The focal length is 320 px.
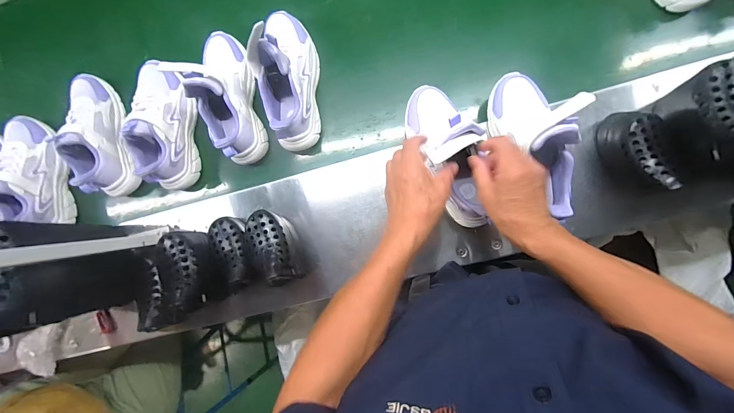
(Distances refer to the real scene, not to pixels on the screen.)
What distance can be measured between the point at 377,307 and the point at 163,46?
0.679 meters

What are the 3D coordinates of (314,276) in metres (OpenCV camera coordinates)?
(-0.097, 0.131, 0.598)

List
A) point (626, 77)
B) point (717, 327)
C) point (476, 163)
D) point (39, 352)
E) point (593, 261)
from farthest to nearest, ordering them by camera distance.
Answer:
point (39, 352) → point (626, 77) → point (476, 163) → point (593, 261) → point (717, 327)

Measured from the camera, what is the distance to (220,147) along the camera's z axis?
53.7 centimetres

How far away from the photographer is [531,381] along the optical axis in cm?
22.8

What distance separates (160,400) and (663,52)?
131.4 centimetres

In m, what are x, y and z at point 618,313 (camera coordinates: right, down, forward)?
(0.243, 0.103, 0.312)

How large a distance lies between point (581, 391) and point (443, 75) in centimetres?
54.5

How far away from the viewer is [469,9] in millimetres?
592

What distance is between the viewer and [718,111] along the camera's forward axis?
395 millimetres

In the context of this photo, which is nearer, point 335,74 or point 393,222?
point 393,222

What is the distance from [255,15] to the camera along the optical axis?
642 millimetres

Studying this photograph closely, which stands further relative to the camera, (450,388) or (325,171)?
(325,171)

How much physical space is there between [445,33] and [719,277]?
93.8 centimetres

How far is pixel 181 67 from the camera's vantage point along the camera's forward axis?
54.7 cm

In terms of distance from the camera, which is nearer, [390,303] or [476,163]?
[390,303]

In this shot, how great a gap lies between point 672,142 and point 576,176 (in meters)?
0.126

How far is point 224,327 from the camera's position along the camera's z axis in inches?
53.56

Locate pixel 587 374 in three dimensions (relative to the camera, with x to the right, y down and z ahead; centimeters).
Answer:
(15.0, 11.5, 22.0)

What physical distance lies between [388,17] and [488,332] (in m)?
0.572

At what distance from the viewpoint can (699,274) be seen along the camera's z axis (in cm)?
84.4

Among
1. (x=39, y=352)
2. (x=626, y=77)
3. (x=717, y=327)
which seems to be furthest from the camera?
(x=39, y=352)

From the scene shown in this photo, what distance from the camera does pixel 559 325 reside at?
0.274 meters
